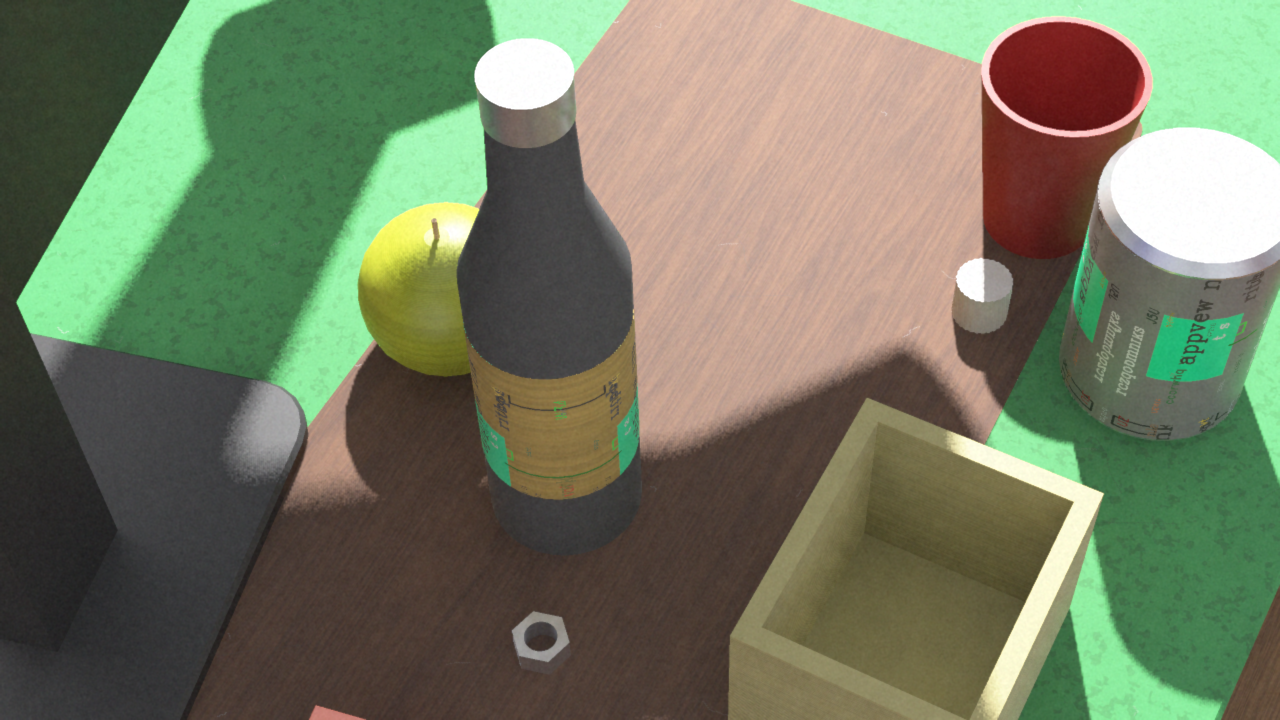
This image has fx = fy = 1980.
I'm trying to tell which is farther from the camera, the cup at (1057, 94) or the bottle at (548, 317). The cup is farther.
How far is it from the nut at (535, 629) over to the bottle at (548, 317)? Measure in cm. I'd say 14.6 cm.
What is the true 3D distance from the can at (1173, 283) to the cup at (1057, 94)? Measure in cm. The distance is about 15.4 cm.
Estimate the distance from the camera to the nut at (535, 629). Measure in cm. Roughly 74.1 cm.
